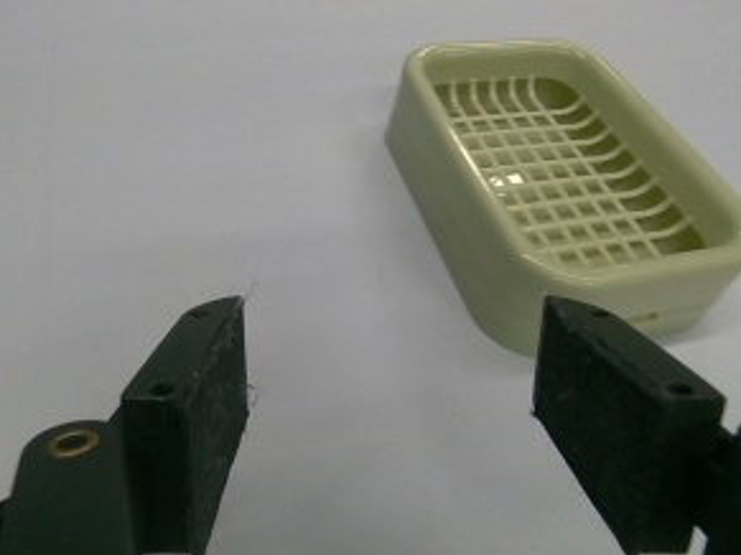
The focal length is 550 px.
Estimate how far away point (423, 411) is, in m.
0.155
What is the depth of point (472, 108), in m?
0.221
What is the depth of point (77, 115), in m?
0.219
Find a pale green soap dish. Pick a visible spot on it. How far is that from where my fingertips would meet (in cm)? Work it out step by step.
Where the fingertips would meet: pixel (380, 342), depth ~ 11.4 cm
Pale green soap dish: pixel (579, 210), depth ~ 19.1 cm
Forward = object depth - fingertip depth = 19.1 - 11.4 = 7.7 cm
Right of the fingertips ~ 7.6 cm
Down from the fingertips ~ -4.1 cm
Straight-line distance = sqrt(forward**2 + right**2 + down**2) = sqrt(7.7**2 + 7.6**2 + (-4.1)**2) = 11.6 cm
